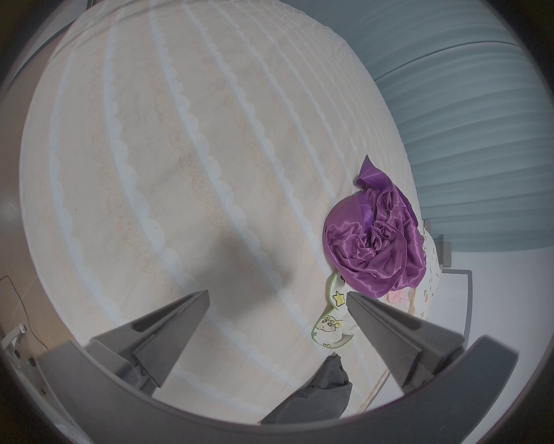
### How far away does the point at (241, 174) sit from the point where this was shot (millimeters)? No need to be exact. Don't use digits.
One hundred fifty-six millimetres

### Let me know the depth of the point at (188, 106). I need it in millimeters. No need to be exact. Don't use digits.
One hundred twenty-four millimetres

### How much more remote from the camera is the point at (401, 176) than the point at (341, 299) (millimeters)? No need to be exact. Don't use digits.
Three hundred thirty-nine millimetres

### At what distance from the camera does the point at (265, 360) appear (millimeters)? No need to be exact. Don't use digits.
One hundred fifty-five millimetres

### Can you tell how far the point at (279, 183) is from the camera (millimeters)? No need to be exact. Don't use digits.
One hundred eighty-two millimetres

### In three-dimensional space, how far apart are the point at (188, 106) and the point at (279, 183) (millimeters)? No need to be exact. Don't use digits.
One hundred thirty-nine millimetres

